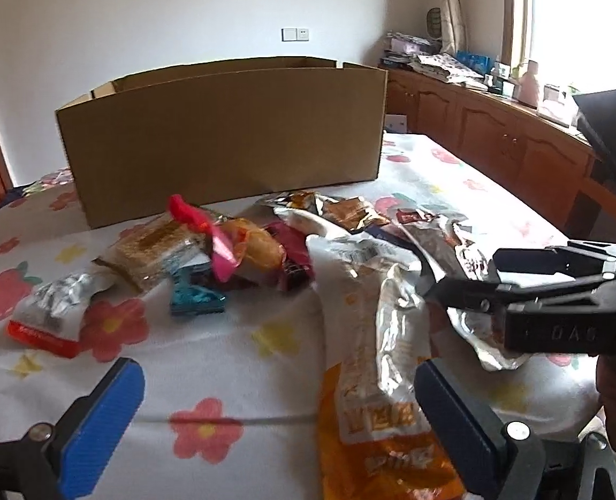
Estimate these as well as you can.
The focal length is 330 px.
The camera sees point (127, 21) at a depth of 129.0 centimetres.
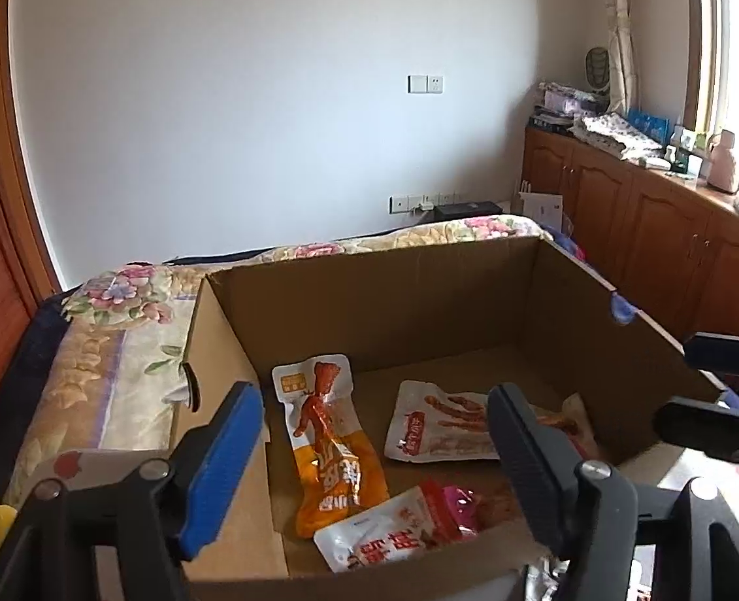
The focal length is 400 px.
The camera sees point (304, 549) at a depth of 23.1 centimetres.
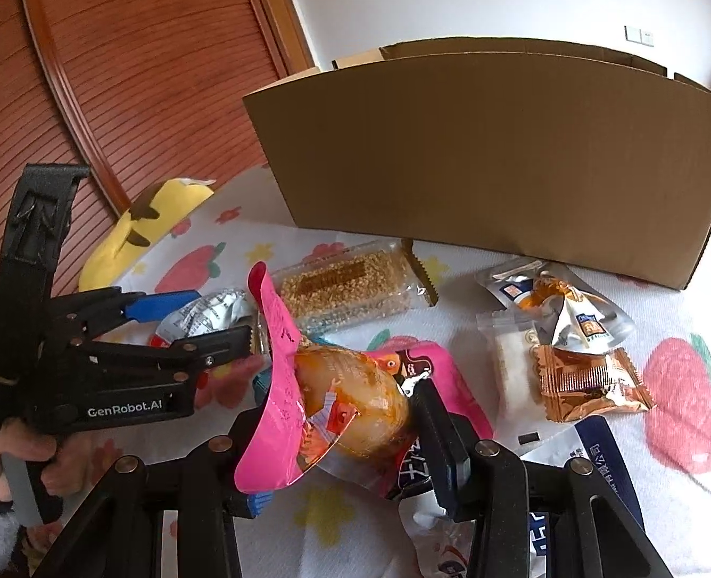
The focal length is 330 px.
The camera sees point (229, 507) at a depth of 6.0 centimetres.
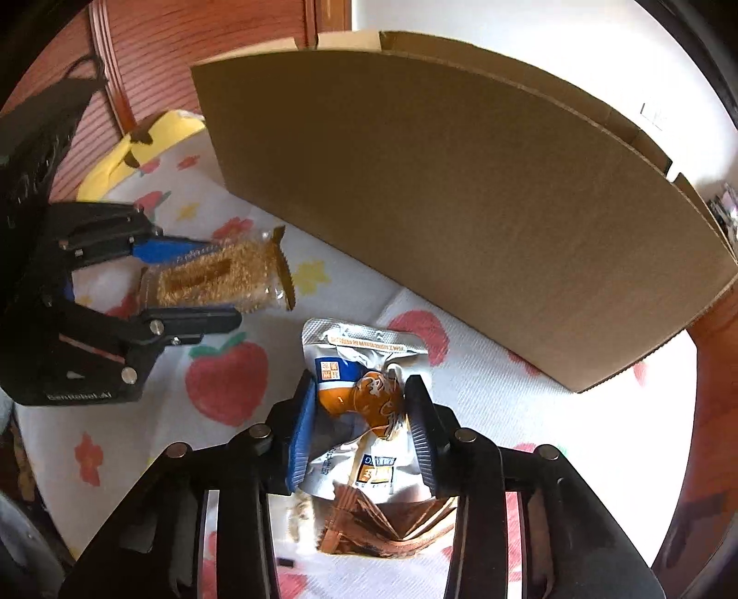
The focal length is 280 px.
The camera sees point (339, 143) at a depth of 9.4 centimetres.
